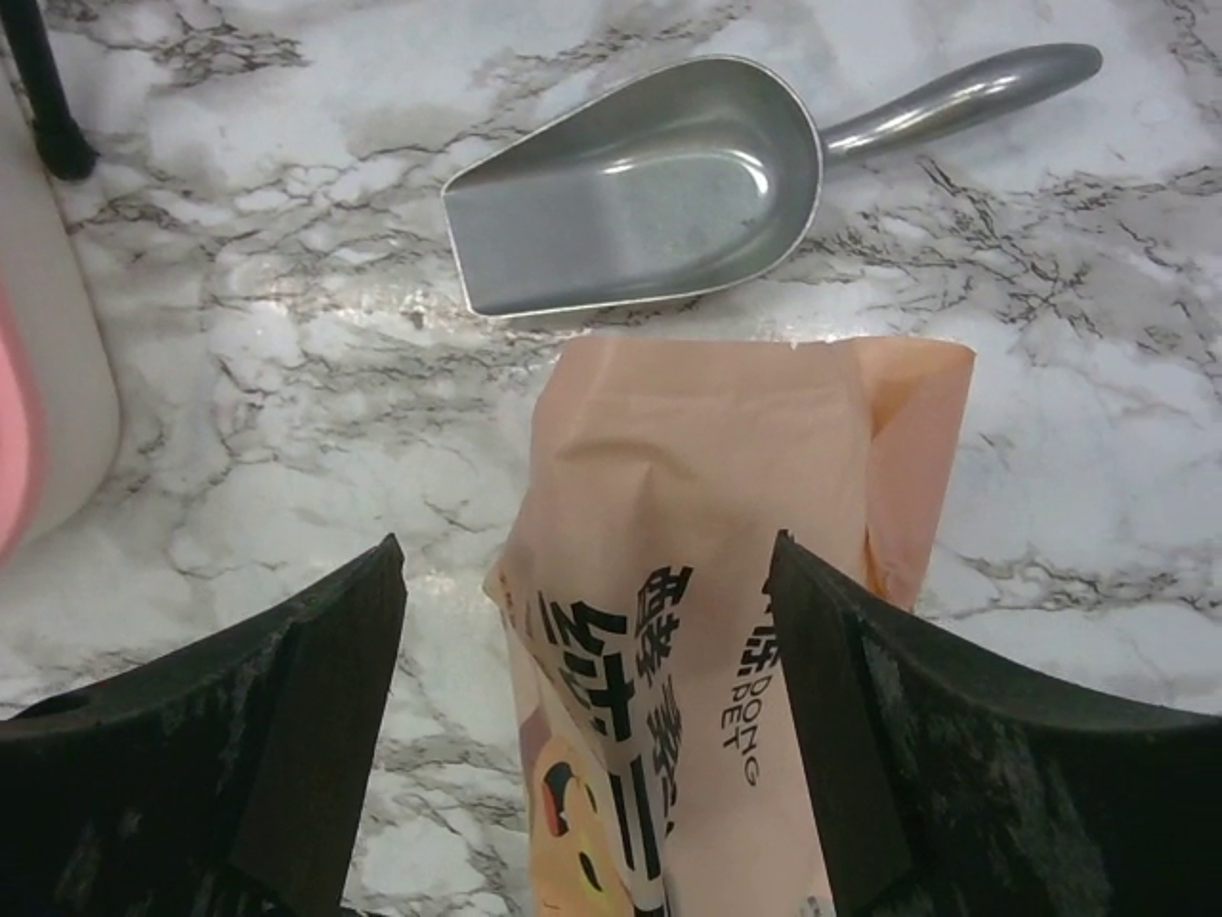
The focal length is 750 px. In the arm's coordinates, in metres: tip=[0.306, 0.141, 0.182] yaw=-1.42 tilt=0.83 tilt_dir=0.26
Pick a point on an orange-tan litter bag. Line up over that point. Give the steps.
Orange-tan litter bag: pixel (676, 449)
Spot straight below the gripper: (585, 561)
Error right in the picture ≈ 0.017 m
Error up in the picture ≈ 0.022 m
Picture right, in the arm's axes = (cos(yaw), sin(yaw)) = (cos(-1.42), sin(-1.42)) = (0.150, -0.989)
Picture up, in the arm's axes = (-sin(yaw), cos(yaw)) = (0.989, 0.150)
Move = error right · picture right + error up · picture up = 0.017 · (0.150, -0.989) + 0.022 · (0.989, 0.150) = (0.024, -0.014) m
Target = tip + move = (0.306, 0.141) + (0.024, -0.014) = (0.330, 0.127) m
Distance to move = √(0.024² + (-0.014)²) = 0.028 m
Already lined up (within 0.02 m)? 0.028 ≥ 0.02, so no
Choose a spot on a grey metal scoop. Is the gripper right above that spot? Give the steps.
Grey metal scoop: pixel (673, 190)
Spot straight below the gripper: (585, 561)
Error right in the picture ≈ 0.011 m
Error up in the picture ≈ 0.122 m
Picture right, in the arm's axes = (cos(yaw), sin(yaw)) = (cos(-1.42), sin(-1.42)) = (0.150, -0.989)
Picture up, in the arm's axes = (-sin(yaw), cos(yaw)) = (0.989, 0.150)
Move = error right · picture right + error up · picture up = 0.011 · (0.150, -0.989) + 0.122 · (0.989, 0.150) = (0.122, 0.007) m
Target = tip + move = (0.306, 0.141) + (0.122, 0.007) = (0.428, 0.148) m
Distance to move = √(0.122² + 0.007²) = 0.122 m
Lined up (within 0.02 m)? 0.122 ≥ 0.02, so no
